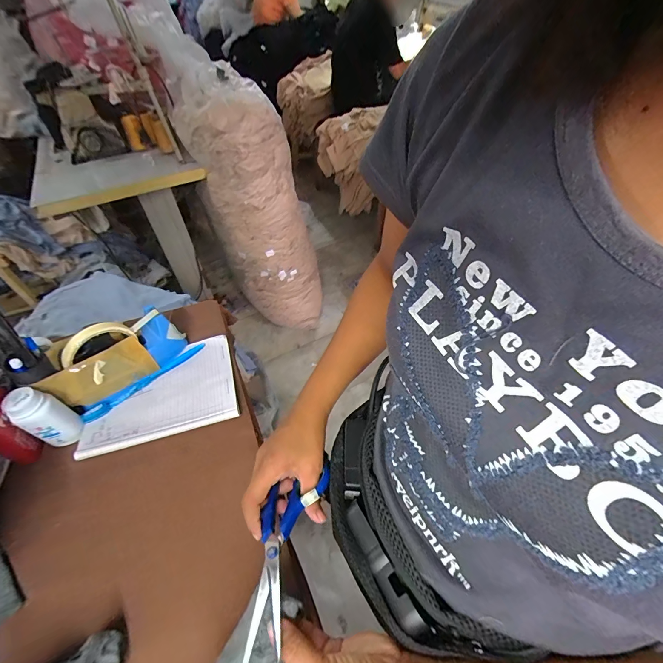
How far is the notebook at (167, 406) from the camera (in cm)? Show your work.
Endpoints: (73, 452), (238, 407)
Real span ≈ 25.1 cm
Apparent span = sqrt((238 - 73)^2 + (452 - 407)^2) = 171 px
Focal length ≈ 340 px
Depth = focal length * real span / apparent span = 340 * 25.1 / 171 = 49.9 cm
